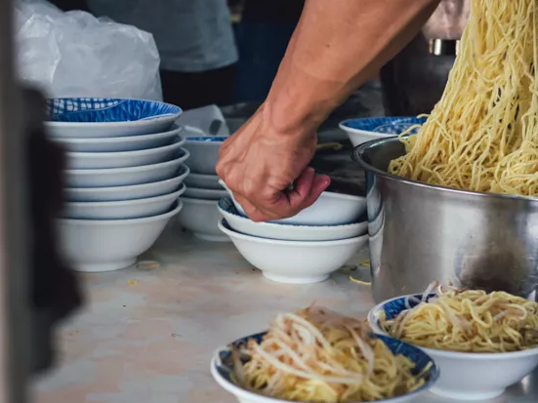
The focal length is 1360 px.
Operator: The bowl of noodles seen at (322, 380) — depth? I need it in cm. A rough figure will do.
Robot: 103 cm
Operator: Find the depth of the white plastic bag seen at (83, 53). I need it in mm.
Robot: 1659 mm
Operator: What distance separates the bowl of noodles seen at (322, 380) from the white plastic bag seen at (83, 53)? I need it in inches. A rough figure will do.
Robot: 31 in
